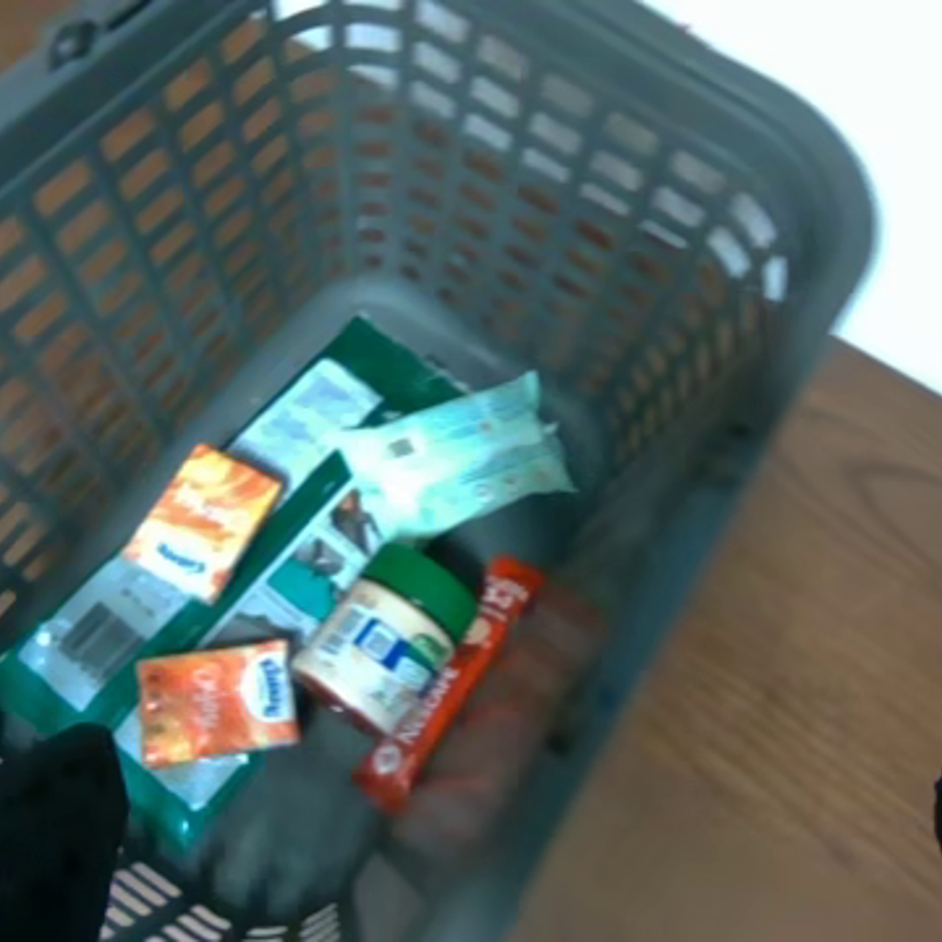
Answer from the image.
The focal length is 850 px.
**Determine the axial distance between the fingertips and the green cap at pixel [404, 571]. Use cm. Digits only.**
30.2

**Determine the axial distance between the fingertips and the packet at pixel [388, 773]. Use cm. Digits only.**
26.2

**Determine the axial distance between the fingertips and the green-lidded jar at pixel [370, 663]. Use cm. Digits only.**
26.3

**left/right + up/down from the tool axis to the packet at pixel [388, 773]
Use cm.**
left 7.2, down 26.9

**Measure the sideways offset of the green cap at pixel [404, 571] from the jaws. Use cm.**
left 6.2

**What side-to-side motion aligns the claw with the green-lidded jar at pixel [370, 663] in cm?**
left 7.6

